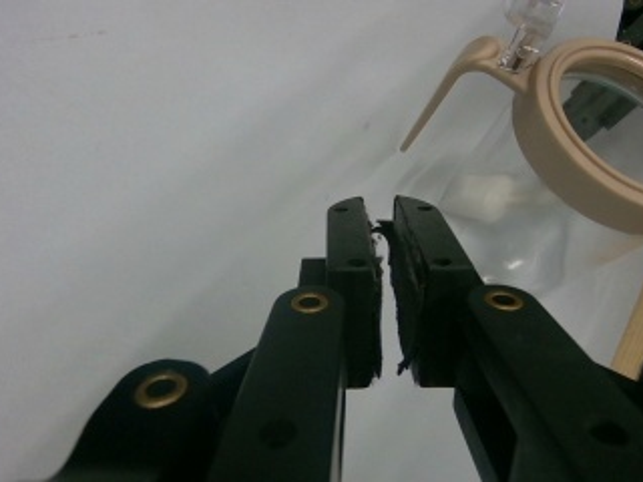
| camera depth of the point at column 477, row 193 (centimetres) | 21.4 |
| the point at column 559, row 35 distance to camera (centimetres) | 31.9 |
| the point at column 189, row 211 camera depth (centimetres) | 20.6 |
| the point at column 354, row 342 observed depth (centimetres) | 8.4 |
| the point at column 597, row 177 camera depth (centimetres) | 13.0 |
